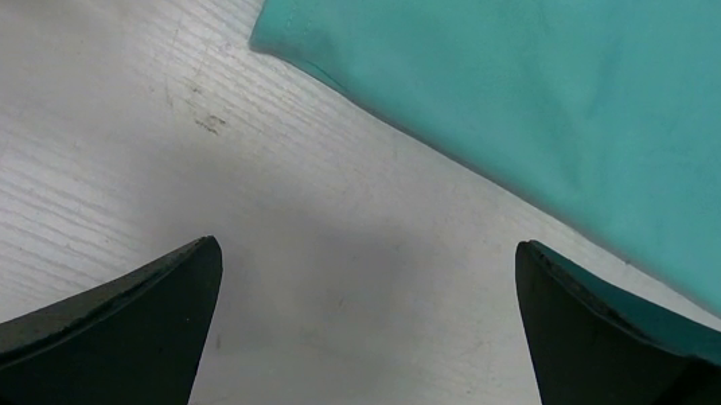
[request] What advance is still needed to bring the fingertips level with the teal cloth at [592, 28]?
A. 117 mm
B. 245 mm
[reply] A
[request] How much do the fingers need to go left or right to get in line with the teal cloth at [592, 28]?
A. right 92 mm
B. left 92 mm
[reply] A
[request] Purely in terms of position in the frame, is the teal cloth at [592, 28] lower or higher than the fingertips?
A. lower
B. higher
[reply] B
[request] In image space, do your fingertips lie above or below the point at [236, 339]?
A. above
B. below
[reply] A
